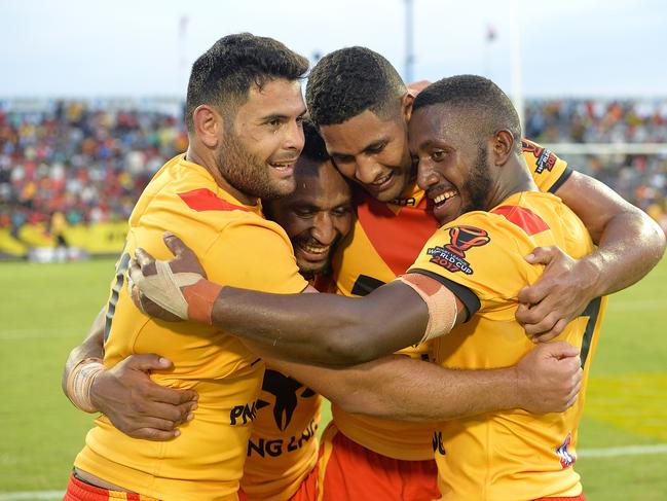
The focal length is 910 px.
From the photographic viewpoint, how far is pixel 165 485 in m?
3.26

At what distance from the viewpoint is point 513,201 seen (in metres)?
3.44

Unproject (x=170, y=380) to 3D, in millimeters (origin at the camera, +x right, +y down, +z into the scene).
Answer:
(-592, 469, 3301)

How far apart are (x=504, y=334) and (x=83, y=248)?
26961 millimetres

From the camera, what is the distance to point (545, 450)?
3.32 meters

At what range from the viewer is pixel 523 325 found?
324cm

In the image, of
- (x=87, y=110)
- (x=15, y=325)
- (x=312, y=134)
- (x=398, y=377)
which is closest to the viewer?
(x=398, y=377)

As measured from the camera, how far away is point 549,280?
10.4ft

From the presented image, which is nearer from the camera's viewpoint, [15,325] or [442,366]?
[442,366]

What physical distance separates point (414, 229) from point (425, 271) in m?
1.15

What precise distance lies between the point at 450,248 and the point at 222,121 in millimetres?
995

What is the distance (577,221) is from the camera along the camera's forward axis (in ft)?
11.8

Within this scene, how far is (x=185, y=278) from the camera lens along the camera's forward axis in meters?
2.97

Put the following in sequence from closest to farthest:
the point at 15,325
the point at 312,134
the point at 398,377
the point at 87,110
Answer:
the point at 398,377, the point at 312,134, the point at 15,325, the point at 87,110

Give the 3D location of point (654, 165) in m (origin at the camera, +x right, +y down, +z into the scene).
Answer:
(14.44, -3.84, 41.00)

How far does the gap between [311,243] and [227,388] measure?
99 centimetres

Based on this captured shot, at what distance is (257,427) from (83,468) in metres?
1.10

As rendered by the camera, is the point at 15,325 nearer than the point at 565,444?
No

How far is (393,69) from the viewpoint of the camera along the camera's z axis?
4289 mm

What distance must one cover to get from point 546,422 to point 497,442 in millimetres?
205

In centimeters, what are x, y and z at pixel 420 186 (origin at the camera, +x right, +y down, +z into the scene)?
(35, -26, 368)

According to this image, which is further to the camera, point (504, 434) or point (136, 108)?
point (136, 108)

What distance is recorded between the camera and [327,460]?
4.44m
